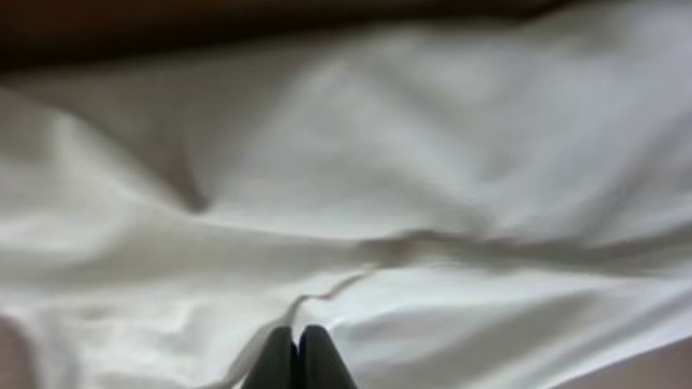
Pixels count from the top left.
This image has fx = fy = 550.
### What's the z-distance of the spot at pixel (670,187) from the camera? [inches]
about 8.3 in

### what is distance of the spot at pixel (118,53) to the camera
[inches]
about 4.9 in

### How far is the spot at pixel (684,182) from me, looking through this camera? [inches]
about 8.3 in

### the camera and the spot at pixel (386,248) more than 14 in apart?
no

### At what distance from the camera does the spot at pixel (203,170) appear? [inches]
about 5.8 in

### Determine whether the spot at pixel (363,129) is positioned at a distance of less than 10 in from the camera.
yes

